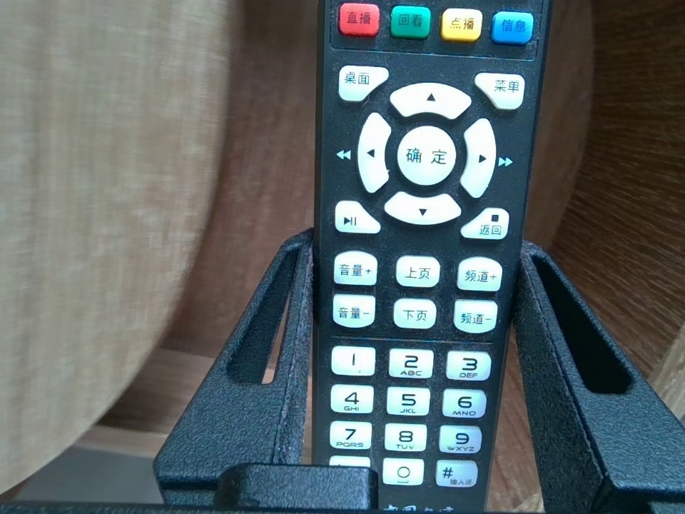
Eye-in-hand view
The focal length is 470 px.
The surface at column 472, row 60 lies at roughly 9.9 cm from the camera.
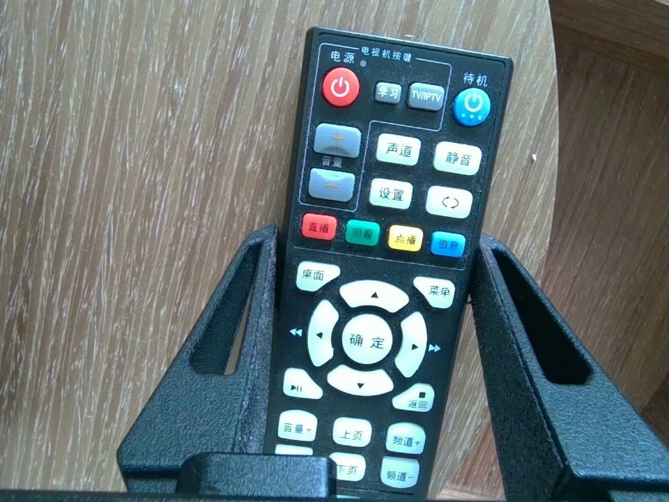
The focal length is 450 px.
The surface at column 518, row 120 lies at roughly 13.0 cm from the camera.
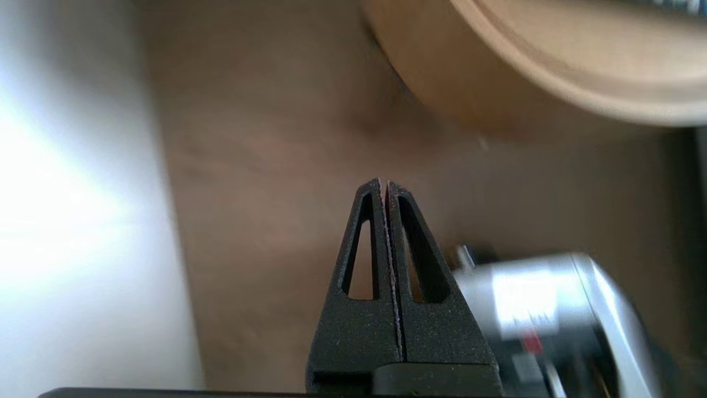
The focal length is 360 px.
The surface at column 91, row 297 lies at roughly 44.4 cm from the camera.
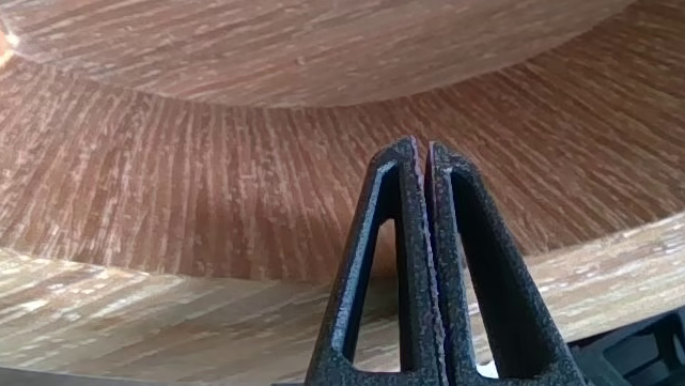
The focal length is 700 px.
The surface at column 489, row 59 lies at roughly 21.9 cm from the camera.
